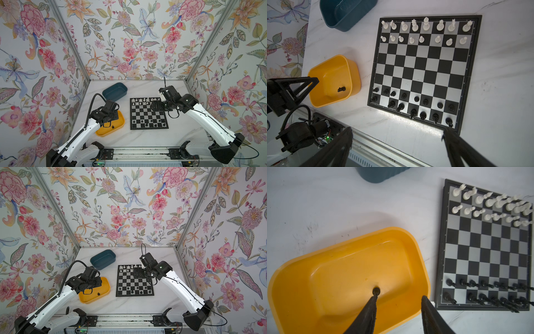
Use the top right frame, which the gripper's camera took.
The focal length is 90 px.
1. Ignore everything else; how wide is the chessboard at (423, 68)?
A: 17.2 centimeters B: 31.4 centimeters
B
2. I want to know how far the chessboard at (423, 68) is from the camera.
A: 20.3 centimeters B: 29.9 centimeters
B
